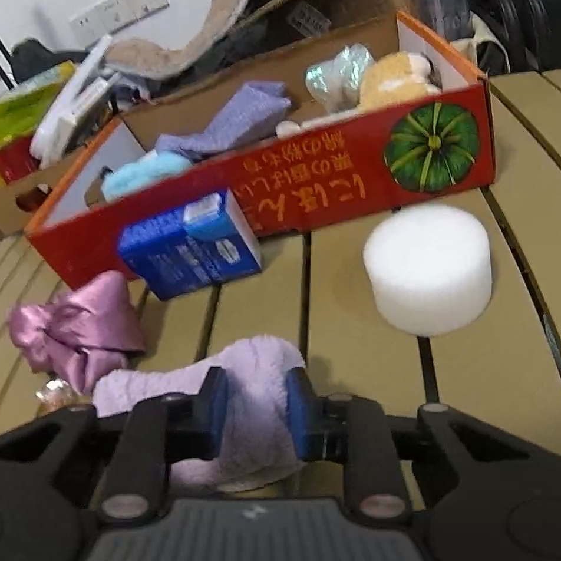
Q1. After the wrist spins the camera 180 degrees about its viewing axis, where does the yellow-white plush toy appear, right or left?
[A] right
[B] left
A1. [B]

Q2. Suppose the lens faces north horizontally: is the yellow-white plush toy more to the west or east of the image centre?
[A] east
[B] west
A2. [A]

